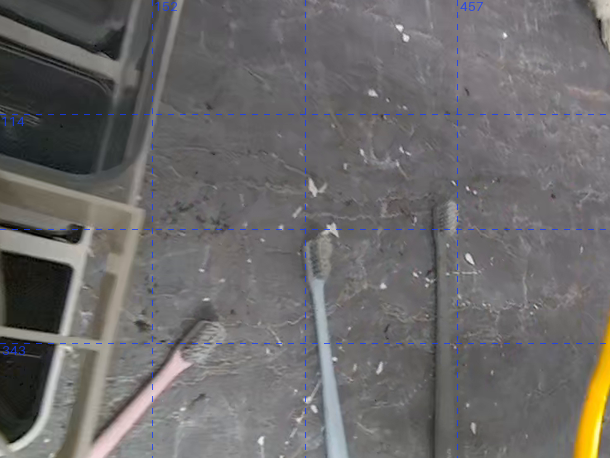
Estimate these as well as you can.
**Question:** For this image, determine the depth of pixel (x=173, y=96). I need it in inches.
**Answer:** 11.4 inches

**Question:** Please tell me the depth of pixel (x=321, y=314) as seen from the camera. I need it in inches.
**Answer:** 11.8 inches

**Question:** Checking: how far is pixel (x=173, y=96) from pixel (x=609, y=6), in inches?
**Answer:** 14.9 inches

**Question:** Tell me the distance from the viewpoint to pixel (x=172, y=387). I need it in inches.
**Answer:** 10.4 inches

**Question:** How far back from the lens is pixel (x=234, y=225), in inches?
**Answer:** 11.5 inches

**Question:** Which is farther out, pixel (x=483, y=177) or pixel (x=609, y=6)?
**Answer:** pixel (x=609, y=6)

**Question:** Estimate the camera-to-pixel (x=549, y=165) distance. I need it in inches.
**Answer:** 16.8 inches

